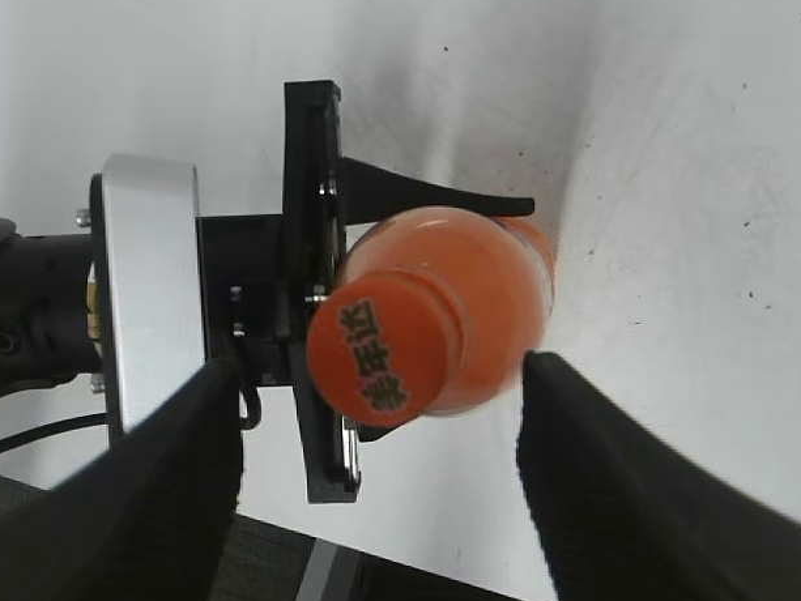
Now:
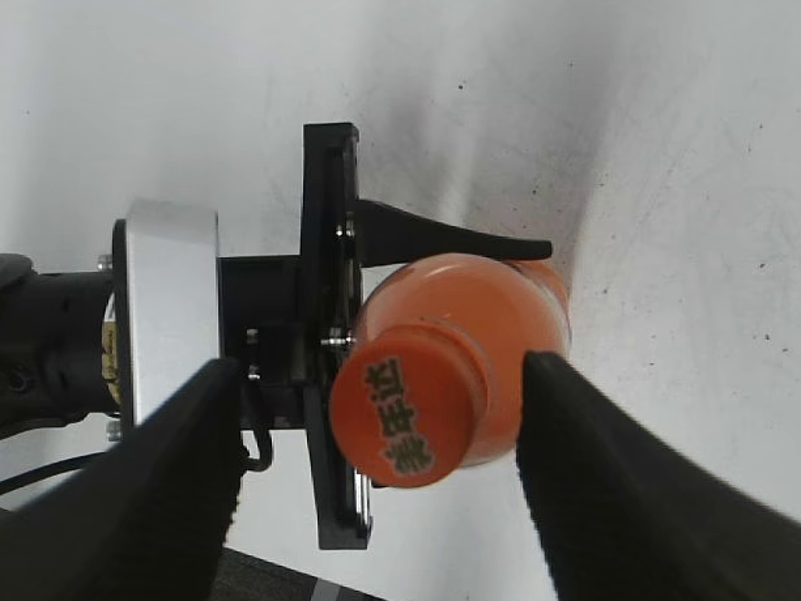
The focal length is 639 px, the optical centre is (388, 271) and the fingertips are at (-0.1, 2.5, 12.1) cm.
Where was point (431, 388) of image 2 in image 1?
[406, 330]
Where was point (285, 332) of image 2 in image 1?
[268, 289]
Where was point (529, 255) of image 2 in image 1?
[512, 212]
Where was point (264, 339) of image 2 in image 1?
[247, 295]
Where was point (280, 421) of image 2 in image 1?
[267, 378]
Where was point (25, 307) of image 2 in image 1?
[10, 268]
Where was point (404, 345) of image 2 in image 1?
[378, 288]
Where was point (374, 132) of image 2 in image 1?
[359, 95]
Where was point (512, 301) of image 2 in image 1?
[492, 252]
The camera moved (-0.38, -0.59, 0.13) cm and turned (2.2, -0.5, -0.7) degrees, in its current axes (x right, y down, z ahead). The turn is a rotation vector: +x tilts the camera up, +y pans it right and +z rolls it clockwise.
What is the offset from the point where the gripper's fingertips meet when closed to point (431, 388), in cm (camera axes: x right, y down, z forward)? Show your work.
Same point in image 1: (406, 330)
Lens distortion: small
With the camera's turn undone = (406, 330) rotated by (-2.2, 0.5, 0.7) degrees = (411, 355)
Shift in y = 355 - 388 = -33 px
Pixels from centre = 355 - 271 = 84 px
Depth = (focal length × move down - pixels from centre × move ahead) / shift = (639 × (-0.59) - 84 × 0.13) / (-33) = (-377.01 - 10.92) / (-33) = -387.93 / (-33) = 11.8 cm
Right of the camera = (x - centre x) × depth / focal length = (431 - 388) × 11.8 / 639 = 0.8 cm
Down from the camera = (y - centre y) × depth / focal length = (388 - 271) × 11.8 / 639 = 2.2 cm
Offset = (right, down, depth) - fingertips = (0.8, 2.2, 11.8) - (-0.1, 2.5, 12.1) = (0.9, -0.3, -0.3) cm
If I closed now, would that point be between the fingertips? yes
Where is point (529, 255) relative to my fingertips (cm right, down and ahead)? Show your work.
Same point in image 1: (512, 212)
Lens distortion: small
With the camera's turn undone = (512, 212) rotated by (-2.2, 0.5, 0.7) degrees = (518, 238)
Shift in y = 238 - 255 = -17 px
Pixels from centre = 238 - 271 = -33 px
Depth = (focal length × move down - pixels from centre × move ahead) / shift = (639 × (-0.59) - (-33) × 0.13) / (-17) = (-377.01 - (-4.29)) / (-17) = -372.72 / (-17) = 21.9 cm
Right of the camera = (x - centre x) × depth / focal length = (529 - 388) × 21.9 / 639 = 4.8 cm
Down from the camera = (y - centre y) × depth / focal length = (255 - 271) × 21.9 / 639 = -0.5 cm
Offset = (right, down, depth) - fingertips = (4.8, -0.5, 21.9) - (-0.1, 2.5, 12.1) = (4.9, -3.0, 9.8) cm
If I closed now, would that point be between the fingertips? no
